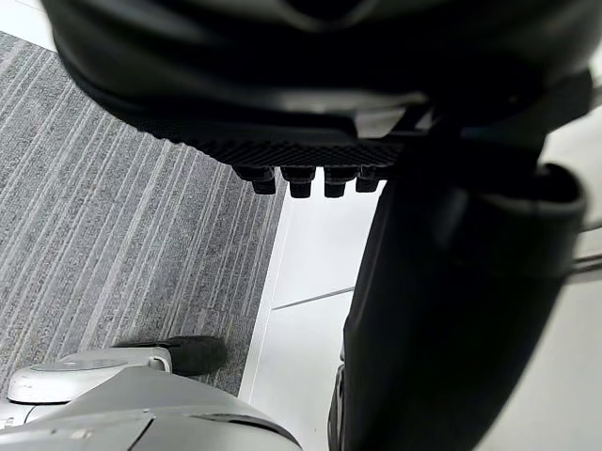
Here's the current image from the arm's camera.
(1) Quick one: depth of the floor located at (112,235) in centimeters?
Solution: 55.3
(2) How far into the scene is pixel (371,296), counting from the camera in centimeters?
Solution: 7.8
(3) From this vantage point, how far off is pixel (130,429) in centimeters?
Solution: 10.6
(4) Tell me the distance from the camera to pixel (245,353). Use centimeters.
Solution: 60.6
(5) Which has the larger depth value, pixel (558,243) or pixel (288,289)?
Solution: pixel (288,289)
